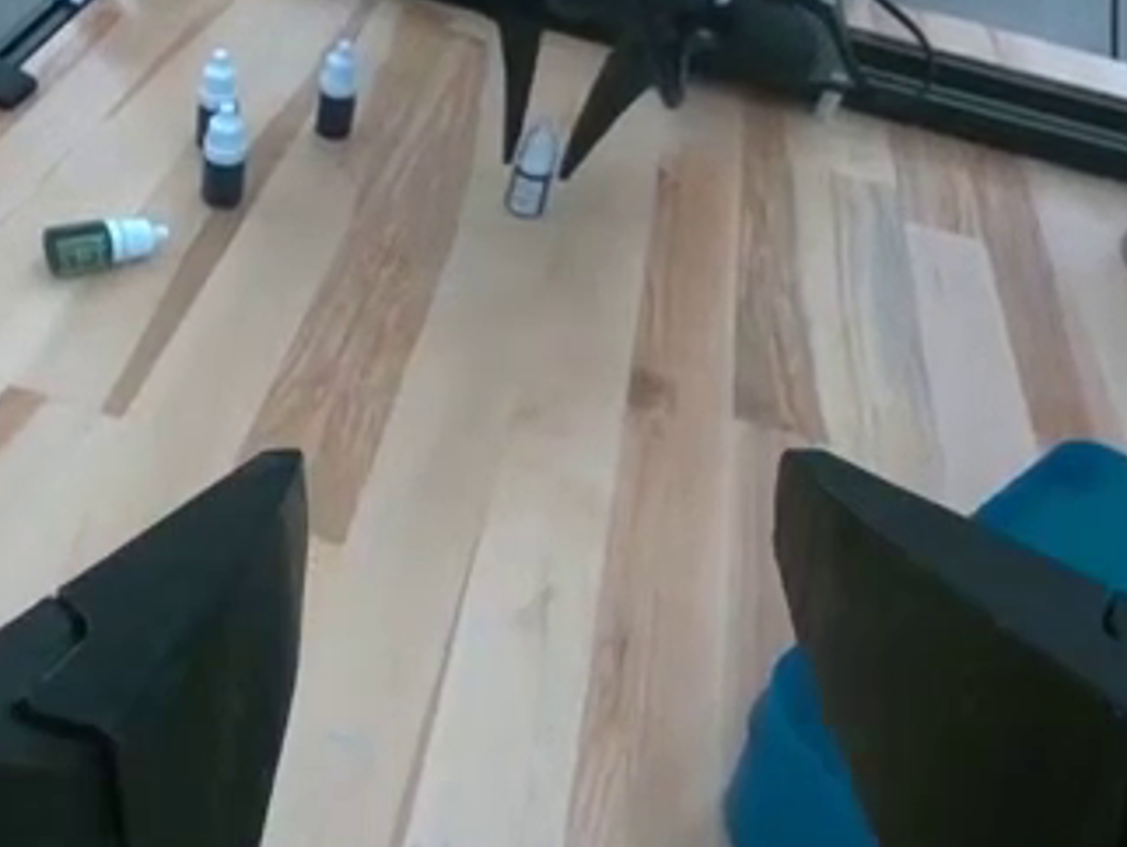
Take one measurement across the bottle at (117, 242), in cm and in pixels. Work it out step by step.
True size: about 4.8 cm
Opposite edges: (47, 254), (168, 234)
Size in pixels = sqrt((168 - 47)^2 + (254 - 234)^2) = 123 px
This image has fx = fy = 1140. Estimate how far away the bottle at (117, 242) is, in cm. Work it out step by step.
Depth = focal length * true size / size in pixels = 1140 * 4.8 / 123 = 44.5 cm
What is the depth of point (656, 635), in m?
0.38
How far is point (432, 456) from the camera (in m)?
0.42
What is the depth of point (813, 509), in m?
0.10
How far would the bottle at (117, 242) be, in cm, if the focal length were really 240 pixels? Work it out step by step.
Depth = focal length * true size / size in pixels = 240 * 4.8 / 123 = 9.4 cm
